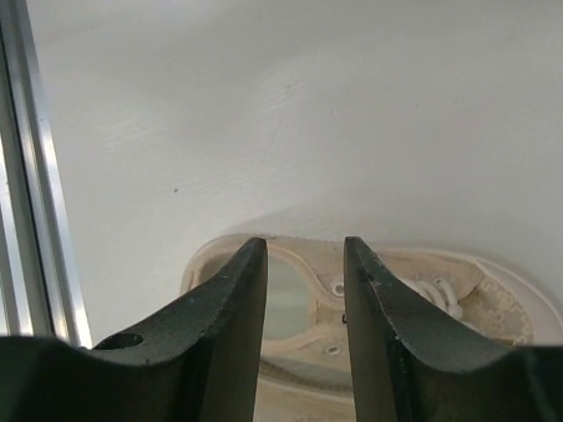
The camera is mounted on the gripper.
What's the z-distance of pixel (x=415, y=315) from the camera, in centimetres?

8.8 centimetres from the camera.

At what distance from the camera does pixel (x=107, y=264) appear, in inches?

I'd say 14.9 inches.

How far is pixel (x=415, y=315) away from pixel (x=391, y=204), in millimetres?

My estimate is 269 millimetres.

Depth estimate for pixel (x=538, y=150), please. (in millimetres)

339 millimetres from the camera.

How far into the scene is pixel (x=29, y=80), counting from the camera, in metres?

The depth is 0.418 metres.

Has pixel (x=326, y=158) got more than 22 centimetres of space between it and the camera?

Yes

